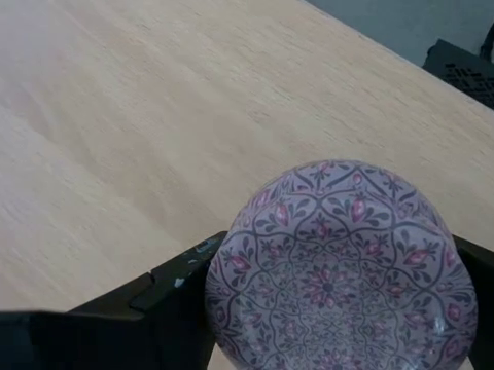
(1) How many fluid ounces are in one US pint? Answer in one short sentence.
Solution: One US pint contains 16 US fluid ounces.
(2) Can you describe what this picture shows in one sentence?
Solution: A round object with a floral pattern sits between the dark jaws of a gripper, above a light wooden surface.
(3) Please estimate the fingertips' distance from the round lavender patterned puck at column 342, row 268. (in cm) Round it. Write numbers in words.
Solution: four centimetres
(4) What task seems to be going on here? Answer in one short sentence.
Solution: The gripper seems to be grasping or holding a round patterned object.
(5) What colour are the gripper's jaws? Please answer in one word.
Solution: Black
